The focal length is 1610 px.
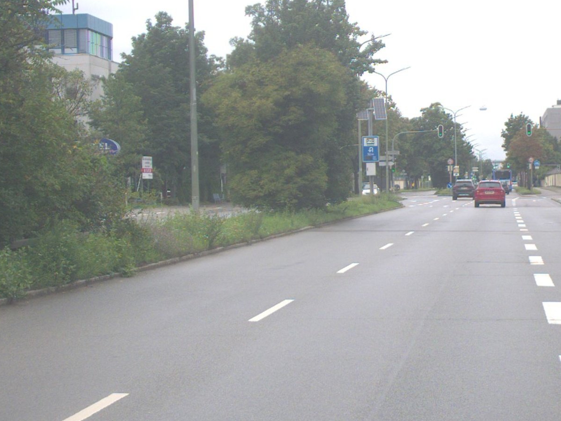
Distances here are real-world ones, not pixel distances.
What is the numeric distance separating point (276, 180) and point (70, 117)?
29.6 m

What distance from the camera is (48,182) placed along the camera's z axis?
21897 millimetres

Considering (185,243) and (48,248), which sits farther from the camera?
(185,243)

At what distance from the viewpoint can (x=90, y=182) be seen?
22542 millimetres

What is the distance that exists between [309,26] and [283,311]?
35.7 m

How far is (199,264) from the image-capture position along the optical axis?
28725 mm

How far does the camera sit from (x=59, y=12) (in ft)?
67.1

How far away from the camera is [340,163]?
53086 mm

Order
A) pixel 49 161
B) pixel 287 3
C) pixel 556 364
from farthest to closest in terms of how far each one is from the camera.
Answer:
pixel 287 3 > pixel 49 161 > pixel 556 364

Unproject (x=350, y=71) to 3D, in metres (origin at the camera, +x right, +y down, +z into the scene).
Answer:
(2.30, -4.49, 52.47)

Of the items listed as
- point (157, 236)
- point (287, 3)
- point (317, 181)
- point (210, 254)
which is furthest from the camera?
point (287, 3)

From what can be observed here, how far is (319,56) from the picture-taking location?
52655 millimetres

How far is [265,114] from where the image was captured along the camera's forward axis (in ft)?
170

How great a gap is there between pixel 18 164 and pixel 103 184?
5.37 m

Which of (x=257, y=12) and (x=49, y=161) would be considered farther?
(x=257, y=12)

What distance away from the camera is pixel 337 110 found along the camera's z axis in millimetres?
52471

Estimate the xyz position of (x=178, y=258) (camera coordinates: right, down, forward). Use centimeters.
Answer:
(-179, 84, 2822)

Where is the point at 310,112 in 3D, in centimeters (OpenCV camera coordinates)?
(97, -316, 5236)

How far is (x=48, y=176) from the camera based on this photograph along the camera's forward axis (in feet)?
71.8

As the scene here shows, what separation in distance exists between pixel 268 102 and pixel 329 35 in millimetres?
3374

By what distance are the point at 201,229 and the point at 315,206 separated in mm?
21428

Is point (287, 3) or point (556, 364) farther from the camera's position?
point (287, 3)

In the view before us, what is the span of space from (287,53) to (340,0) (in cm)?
288
